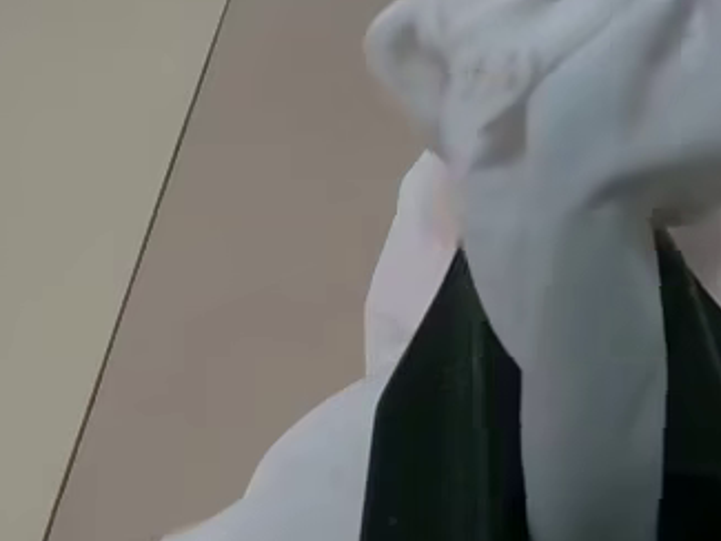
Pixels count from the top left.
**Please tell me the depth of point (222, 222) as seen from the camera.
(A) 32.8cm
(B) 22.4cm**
(A)

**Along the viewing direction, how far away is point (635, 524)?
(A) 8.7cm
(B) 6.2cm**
(B)

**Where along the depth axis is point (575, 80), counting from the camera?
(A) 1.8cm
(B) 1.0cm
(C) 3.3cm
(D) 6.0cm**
(D)

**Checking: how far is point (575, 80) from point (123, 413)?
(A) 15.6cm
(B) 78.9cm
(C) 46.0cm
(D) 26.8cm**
(D)

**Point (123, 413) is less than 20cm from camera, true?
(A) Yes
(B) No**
(B)

